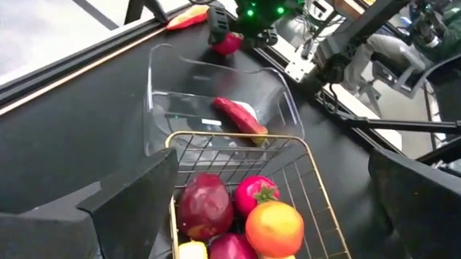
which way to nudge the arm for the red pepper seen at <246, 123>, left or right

left

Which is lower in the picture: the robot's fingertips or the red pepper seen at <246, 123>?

the robot's fingertips

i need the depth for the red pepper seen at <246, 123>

19.6 inches

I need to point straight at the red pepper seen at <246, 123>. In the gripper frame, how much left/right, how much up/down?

left 0.9 inches; down 5.0 inches

